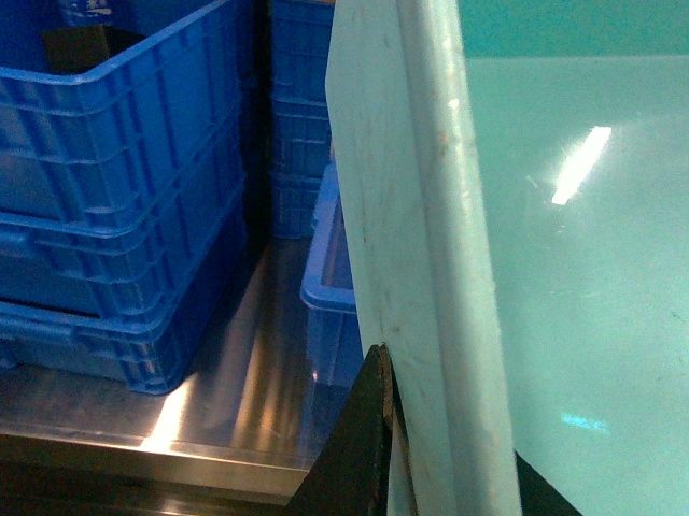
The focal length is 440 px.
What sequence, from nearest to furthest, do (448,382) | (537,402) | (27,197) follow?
(448,382) < (537,402) < (27,197)

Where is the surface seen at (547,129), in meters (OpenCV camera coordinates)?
(0.074, -0.054, 0.170)

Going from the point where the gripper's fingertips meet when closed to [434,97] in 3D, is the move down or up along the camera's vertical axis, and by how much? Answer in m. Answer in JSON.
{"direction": "up", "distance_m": 0.044}

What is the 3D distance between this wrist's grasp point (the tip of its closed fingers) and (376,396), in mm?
23

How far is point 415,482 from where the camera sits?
0.274ft

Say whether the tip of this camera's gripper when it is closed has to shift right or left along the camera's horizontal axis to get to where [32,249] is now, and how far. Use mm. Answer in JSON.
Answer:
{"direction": "left", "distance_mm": 336}

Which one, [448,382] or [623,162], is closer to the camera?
[448,382]

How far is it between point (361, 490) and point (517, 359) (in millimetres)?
106

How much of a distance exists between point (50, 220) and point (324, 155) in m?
0.502

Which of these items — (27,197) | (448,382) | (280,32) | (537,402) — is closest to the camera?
(448,382)

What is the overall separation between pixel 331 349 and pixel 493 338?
0.479m

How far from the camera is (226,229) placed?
783mm

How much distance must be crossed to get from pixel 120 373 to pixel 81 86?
408 mm

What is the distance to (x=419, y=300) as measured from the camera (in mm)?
71

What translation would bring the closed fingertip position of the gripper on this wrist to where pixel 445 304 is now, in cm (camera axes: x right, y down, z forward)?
(0.3, -1.8, -4.1)

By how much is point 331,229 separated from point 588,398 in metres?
0.347

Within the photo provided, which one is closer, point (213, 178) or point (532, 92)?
point (532, 92)

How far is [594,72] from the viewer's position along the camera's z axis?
0.587ft

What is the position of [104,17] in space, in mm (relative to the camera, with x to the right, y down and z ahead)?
(-389, -389, 674)

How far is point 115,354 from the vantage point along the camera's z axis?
580 mm

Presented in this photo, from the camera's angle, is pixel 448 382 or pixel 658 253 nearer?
pixel 448 382

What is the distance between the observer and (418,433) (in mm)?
78

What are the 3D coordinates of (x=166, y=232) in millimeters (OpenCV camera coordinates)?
(-251, -47, 578)

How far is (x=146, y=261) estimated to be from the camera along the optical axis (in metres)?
0.527

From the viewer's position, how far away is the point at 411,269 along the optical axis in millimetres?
74

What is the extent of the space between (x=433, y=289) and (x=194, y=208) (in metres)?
0.640

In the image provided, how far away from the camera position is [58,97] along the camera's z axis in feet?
1.208
